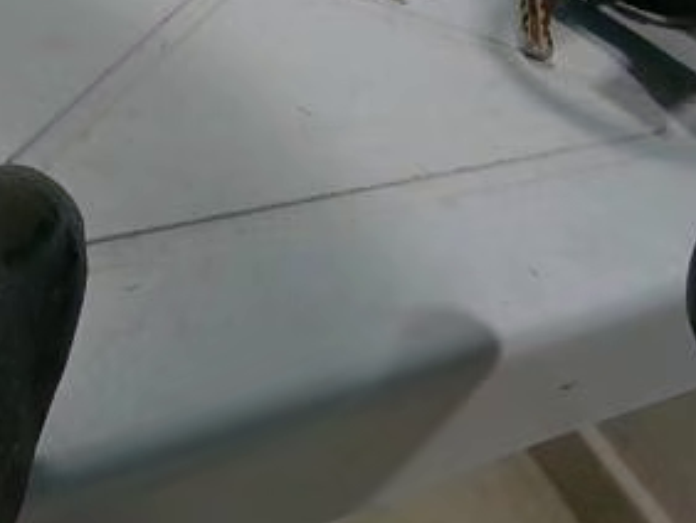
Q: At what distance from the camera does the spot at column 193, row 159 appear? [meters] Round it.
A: 0.16 m
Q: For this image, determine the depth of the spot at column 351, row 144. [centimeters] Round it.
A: 17 cm
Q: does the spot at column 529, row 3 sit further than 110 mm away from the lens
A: yes
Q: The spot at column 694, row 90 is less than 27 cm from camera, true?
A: yes
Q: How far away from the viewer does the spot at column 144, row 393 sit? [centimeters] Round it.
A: 13 cm
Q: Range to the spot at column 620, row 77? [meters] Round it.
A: 0.21 m
